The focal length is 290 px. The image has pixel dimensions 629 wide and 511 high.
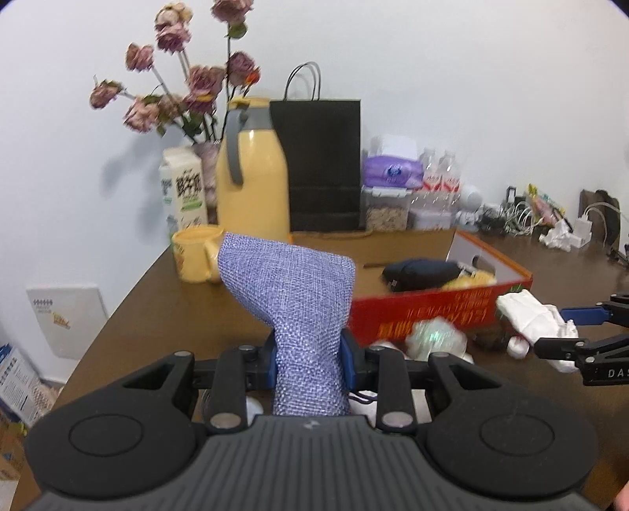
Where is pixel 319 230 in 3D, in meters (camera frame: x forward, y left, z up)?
(0.674, -0.015, 0.073)

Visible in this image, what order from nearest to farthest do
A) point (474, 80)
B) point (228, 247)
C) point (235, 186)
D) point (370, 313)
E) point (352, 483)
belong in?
point (352, 483), point (228, 247), point (370, 313), point (235, 186), point (474, 80)

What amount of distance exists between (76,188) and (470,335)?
3.368ft

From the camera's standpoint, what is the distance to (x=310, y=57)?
0.614 meters

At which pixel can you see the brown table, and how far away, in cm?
(165, 298), 43.0 cm

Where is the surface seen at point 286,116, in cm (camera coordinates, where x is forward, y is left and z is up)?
(58.3, 5.6, 31.7)

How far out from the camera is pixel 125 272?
2.548 ft

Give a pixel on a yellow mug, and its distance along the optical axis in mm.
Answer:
(196,255), 463 mm

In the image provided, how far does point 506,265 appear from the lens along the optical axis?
14.94 inches

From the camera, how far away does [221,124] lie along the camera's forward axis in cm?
56.7

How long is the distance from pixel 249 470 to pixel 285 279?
104 mm

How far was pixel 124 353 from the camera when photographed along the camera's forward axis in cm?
30.2

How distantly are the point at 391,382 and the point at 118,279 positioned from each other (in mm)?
949

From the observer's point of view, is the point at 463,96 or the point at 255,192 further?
the point at 463,96

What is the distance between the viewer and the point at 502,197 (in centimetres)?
81.2

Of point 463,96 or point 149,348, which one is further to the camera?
point 463,96

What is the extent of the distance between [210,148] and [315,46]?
384 millimetres

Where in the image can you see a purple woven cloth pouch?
[291, 298]

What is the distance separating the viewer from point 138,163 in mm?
665

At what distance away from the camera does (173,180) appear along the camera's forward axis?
521mm
